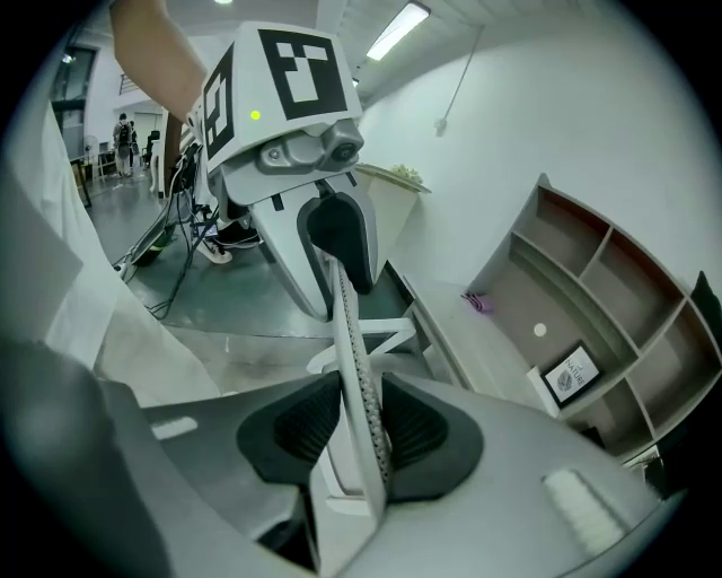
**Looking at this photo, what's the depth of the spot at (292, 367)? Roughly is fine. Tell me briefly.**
The spot at (292, 367) sits about 914 millimetres away.

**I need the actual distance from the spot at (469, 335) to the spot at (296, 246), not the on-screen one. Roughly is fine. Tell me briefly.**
About 581 millimetres.

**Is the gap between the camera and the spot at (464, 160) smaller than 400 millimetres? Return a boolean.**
False

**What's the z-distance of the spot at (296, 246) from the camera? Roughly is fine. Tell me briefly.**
About 98 millimetres.

